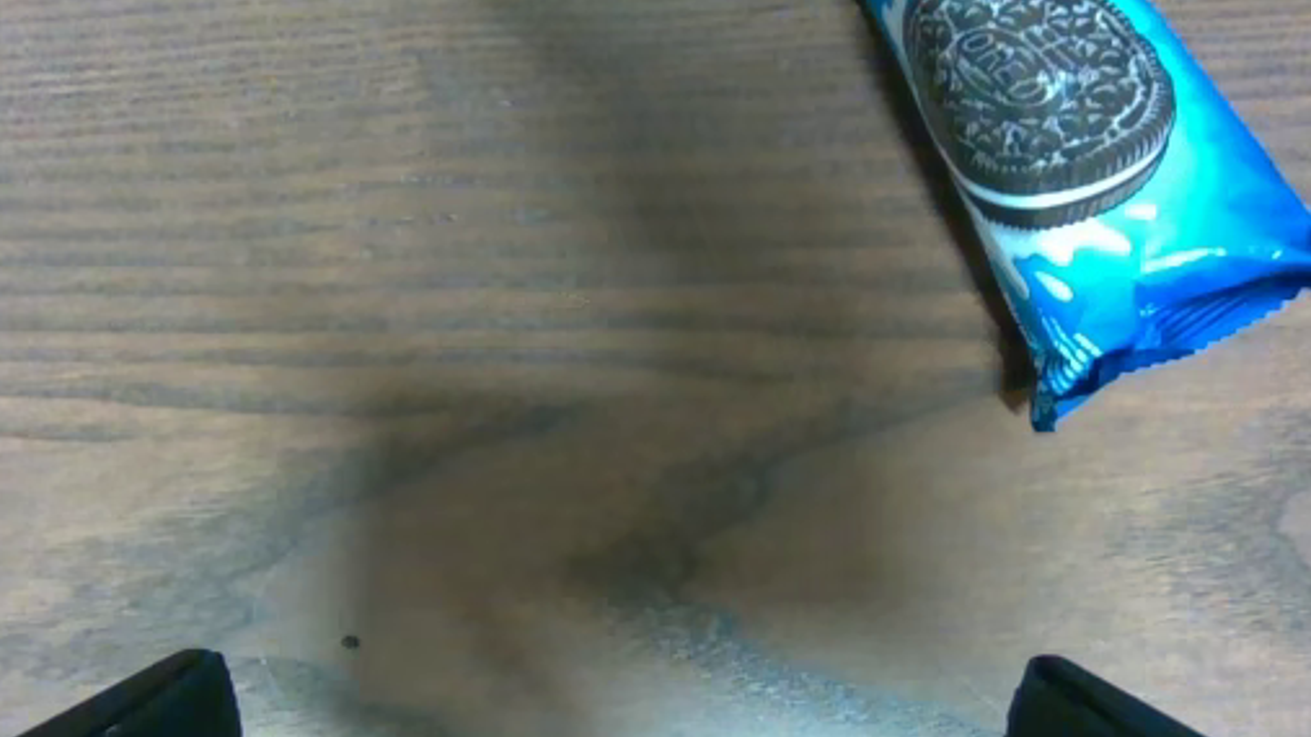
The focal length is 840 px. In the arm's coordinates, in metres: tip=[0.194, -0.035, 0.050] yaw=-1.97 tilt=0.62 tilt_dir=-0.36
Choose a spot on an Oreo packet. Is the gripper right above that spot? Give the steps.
Oreo packet: pixel (1157, 241)
Going straight down, the gripper lands at: (621, 637)
Offset right in the picture ≈ 0.083 m
Offset up in the picture ≈ 0.063 m
Picture right, in the arm's axes = (cos(yaw), sin(yaw)) = (cos(-1.97), sin(-1.97)) = (-0.389, -0.921)
Picture up, in the arm's axes = (-sin(yaw), cos(yaw)) = (0.921, -0.389)
Move = offset right · picture right + offset up · picture up = 0.083 · (-0.389, -0.921) + 0.063 · (0.921, -0.389) = (0.026, -0.101) m
Goal = tip + move = (0.194, -0.035) + (0.026, -0.101) = (0.220, -0.136) m
Length of the move = √(0.026² + (-0.101)²) = 0.104 m
Lined up (within 0.02 m)? 0.104 ≥ 0.02, so no
